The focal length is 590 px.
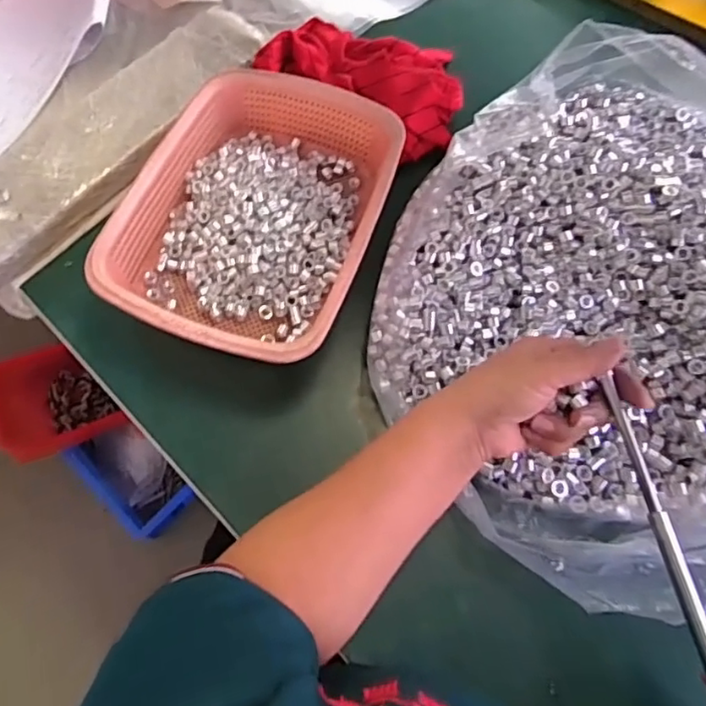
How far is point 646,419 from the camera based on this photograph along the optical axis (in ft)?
1.691

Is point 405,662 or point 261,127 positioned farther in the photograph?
point 261,127

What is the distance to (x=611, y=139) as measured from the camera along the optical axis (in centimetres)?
56.7

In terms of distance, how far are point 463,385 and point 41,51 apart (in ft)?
2.048

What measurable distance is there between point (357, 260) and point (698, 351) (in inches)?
11.32

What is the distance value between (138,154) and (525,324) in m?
0.414

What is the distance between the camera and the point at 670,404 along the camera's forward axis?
0.516 metres

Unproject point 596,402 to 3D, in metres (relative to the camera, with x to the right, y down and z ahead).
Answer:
(0.166, 0.029, 0.436)

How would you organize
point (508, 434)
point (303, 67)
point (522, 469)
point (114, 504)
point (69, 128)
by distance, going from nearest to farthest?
point (508, 434)
point (522, 469)
point (69, 128)
point (303, 67)
point (114, 504)

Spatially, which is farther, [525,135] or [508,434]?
[525,135]

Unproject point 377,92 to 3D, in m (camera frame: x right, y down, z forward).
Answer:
(0.026, -0.283, 0.602)

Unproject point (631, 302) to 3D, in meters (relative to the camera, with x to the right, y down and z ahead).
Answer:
(0.244, -0.051, 0.547)

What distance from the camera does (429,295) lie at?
53.3 cm

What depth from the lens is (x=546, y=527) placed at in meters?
0.499

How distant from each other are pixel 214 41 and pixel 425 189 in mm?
310

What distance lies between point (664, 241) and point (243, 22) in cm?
50.6

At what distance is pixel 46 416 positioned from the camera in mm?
1067

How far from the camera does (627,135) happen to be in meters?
0.578

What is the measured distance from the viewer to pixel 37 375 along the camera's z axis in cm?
106.3

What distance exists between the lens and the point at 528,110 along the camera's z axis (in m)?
0.594

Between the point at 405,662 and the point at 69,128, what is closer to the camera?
the point at 405,662

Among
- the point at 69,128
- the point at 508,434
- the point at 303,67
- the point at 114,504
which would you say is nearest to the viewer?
the point at 508,434

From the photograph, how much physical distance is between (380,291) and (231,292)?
0.454 feet
